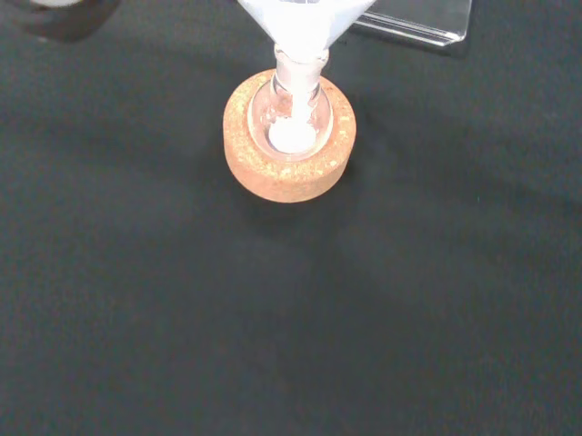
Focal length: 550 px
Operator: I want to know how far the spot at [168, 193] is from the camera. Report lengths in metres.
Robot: 0.335 m.
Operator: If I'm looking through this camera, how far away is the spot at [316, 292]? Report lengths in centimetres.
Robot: 31.8 cm.
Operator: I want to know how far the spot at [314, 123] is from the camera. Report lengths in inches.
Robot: 12.5 in.
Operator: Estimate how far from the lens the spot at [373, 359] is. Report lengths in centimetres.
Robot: 30.6 cm.
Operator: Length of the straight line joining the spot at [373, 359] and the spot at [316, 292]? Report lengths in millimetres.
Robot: 48 mm.
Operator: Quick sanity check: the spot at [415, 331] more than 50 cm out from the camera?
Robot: No.
